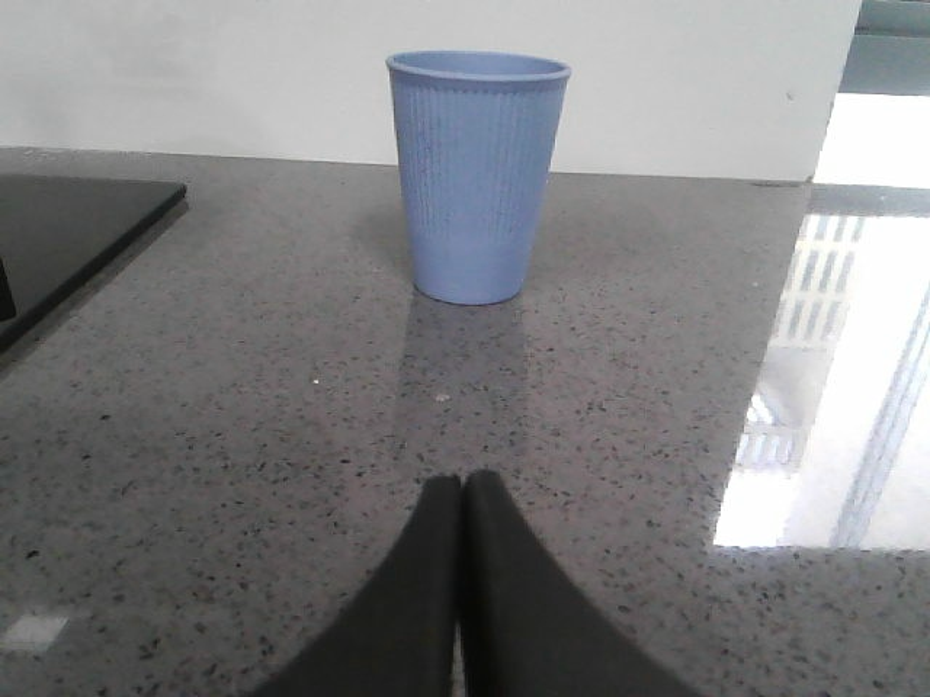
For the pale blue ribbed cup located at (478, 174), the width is 6.6 cm.
